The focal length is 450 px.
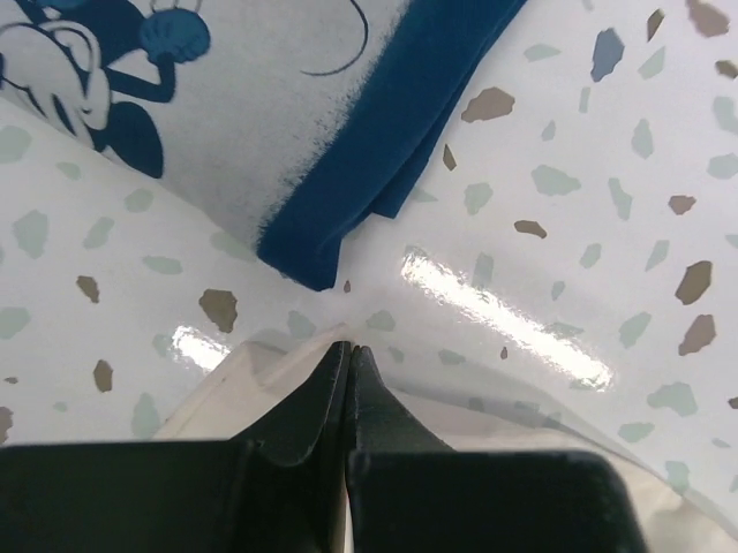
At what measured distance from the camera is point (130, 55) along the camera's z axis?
143 mm

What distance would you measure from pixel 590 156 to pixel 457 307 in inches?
3.32

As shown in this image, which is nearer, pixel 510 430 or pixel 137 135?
pixel 137 135

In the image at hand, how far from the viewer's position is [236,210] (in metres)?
0.147

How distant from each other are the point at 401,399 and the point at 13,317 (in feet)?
0.554

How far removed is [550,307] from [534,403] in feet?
0.139

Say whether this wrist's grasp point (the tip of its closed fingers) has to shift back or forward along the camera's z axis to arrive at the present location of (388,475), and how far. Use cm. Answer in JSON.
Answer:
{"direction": "back", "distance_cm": 11.6}

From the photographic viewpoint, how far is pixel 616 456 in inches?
7.67

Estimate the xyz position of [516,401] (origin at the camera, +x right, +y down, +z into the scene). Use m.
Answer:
(0.060, 0.052, 0.193)

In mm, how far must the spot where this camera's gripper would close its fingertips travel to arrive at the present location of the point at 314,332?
46

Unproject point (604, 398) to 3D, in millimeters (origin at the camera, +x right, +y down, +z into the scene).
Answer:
(99, 51, 193)

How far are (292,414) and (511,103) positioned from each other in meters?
0.157

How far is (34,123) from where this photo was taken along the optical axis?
0.184 m

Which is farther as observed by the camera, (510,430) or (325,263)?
(510,430)

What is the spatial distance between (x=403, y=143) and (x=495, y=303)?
7.9 centimetres

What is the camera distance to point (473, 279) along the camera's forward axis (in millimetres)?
189

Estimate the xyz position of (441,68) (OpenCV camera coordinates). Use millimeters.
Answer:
(22, -73, 153)

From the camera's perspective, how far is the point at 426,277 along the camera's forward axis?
0.189 meters

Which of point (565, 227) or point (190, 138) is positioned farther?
point (565, 227)

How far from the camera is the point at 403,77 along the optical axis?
0.493 feet

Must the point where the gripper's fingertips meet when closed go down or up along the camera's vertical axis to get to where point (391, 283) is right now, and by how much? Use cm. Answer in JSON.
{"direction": "up", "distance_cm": 2.3}

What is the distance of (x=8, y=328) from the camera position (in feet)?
0.620

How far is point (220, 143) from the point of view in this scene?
0.142 meters

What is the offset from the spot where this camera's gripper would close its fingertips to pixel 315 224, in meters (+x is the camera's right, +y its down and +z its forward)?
(-0.012, -0.043, 0.000)

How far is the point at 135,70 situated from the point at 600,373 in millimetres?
210
